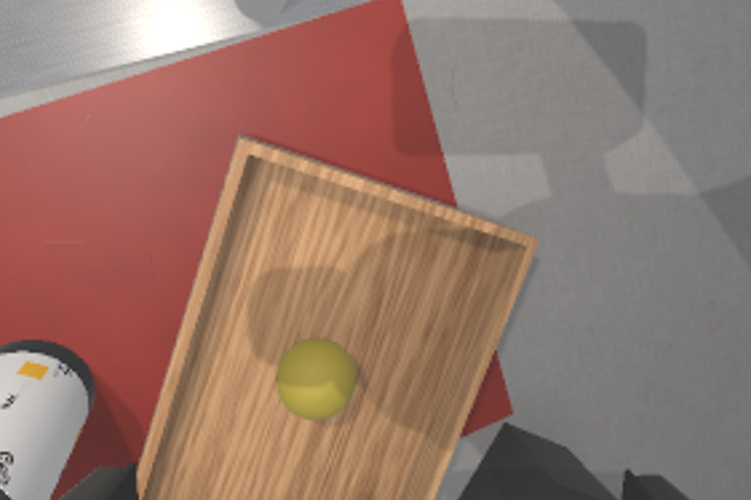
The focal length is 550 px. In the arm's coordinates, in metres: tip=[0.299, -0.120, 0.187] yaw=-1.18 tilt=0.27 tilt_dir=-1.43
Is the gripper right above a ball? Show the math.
Ball: at (316, 378)
Spot straight below the gripper: (280, 232)
Error right in the picture ≈ 0.013 m
Error up in the picture ≈ -0.066 m
Picture right, in the arm's axes = (cos(yaw), sin(yaw)) = (cos(-1.18), sin(-1.18)) = (0.381, -0.925)
Picture up, in the arm's axes = (-sin(yaw), cos(yaw)) = (0.925, 0.381)
Move = error right × picture right + error up × picture up = 0.013 × (0.381, -0.925) + (-0.066) × (0.925, 0.381) = (-0.056, -0.037) m
New position = tip + move = (0.299, -0.120) + (-0.056, -0.037) = (0.243, -0.157) m
Distance to move = √((-0.056)² + (-0.037)²) = 0.067 m
Lined up (within 0.02 m)? 0.067 ≥ 0.02, so no
